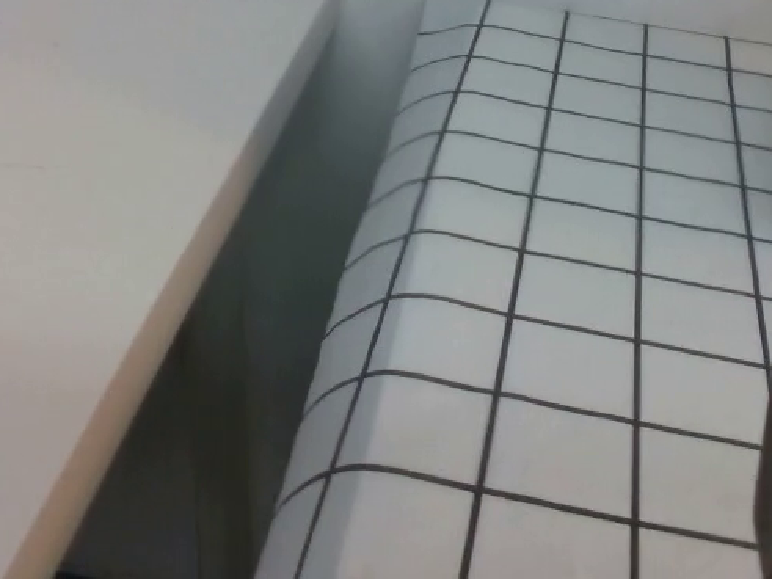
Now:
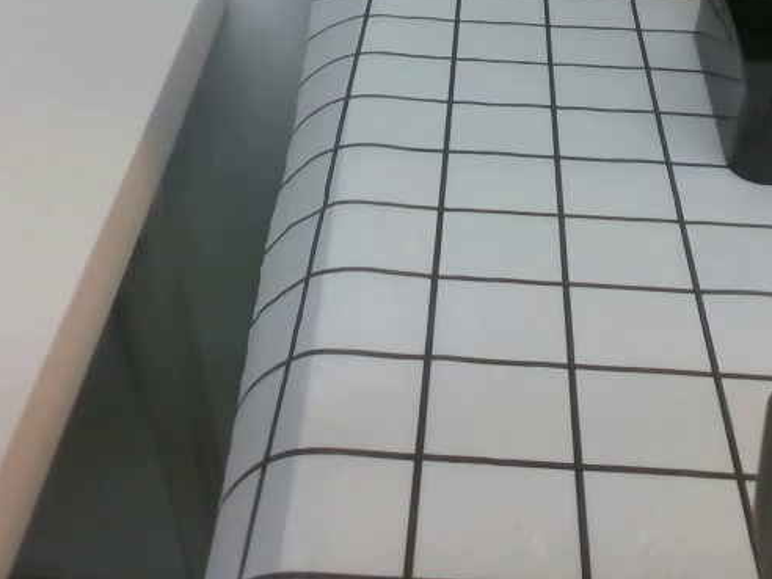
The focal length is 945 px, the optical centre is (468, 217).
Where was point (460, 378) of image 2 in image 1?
[527, 419]
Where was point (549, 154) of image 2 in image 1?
[633, 213]
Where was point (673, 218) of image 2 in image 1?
[750, 292]
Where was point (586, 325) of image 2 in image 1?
[654, 385]
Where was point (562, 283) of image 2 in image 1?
[634, 340]
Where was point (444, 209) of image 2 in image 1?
[525, 252]
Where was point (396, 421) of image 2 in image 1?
[460, 451]
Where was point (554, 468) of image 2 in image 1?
[611, 520]
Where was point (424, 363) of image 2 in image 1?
[492, 398]
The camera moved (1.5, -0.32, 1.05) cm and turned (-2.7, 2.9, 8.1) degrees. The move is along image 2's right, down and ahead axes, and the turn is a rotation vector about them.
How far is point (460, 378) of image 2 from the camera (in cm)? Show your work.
Same point in image 1: (527, 419)
Lens distortion: small
With the camera's turn undone = (527, 419) rotated by (2.7, -2.9, -8.1) degrees = (503, 366)
Disparity in x = 503 - 460 = 43 px
Pixels from centre = 503 - 468 = 35 px
Depth = (focal length * move right - pixels from centre * move ahead) / disparity = (945 * 1.5 - 35 * 1.05) / 43 = (1417.5 - 36.75) / 43 = 1380.75 / 43 = 32.1 cm
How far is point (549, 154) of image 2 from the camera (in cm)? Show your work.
Same point in image 1: (633, 213)
Lens distortion: small
With the camera's turn undone = (633, 213) rotated by (2.7, -2.9, -8.1) degrees = (579, 149)
Disparity in x = 579 - 549 = 30 px
Pixels from centre = 579 - 468 = 111 px
Depth = (focal length * move right - pixels from centre * move ahead) / disparity = (945 * 1.5 - 111 * 1.05) / 30 = (1417.5 - 116.55) / 30 = 1300.95 / 30 = 43.4 cm
